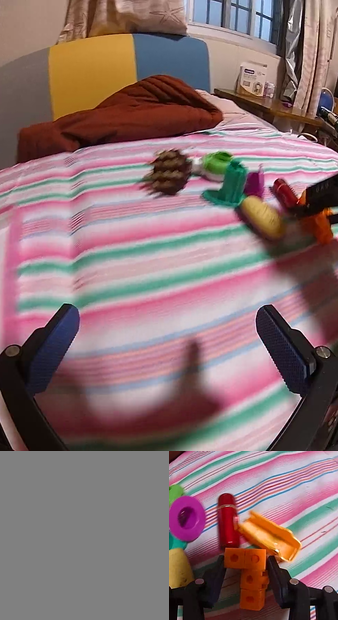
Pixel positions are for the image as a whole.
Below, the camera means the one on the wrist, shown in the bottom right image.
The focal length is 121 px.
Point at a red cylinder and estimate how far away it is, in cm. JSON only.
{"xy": [228, 520], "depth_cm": 13.7}
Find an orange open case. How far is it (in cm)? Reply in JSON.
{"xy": [270, 536], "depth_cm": 12.7}
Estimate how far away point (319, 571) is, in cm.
11.1
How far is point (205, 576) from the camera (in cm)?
8.4
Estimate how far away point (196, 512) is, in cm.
15.1
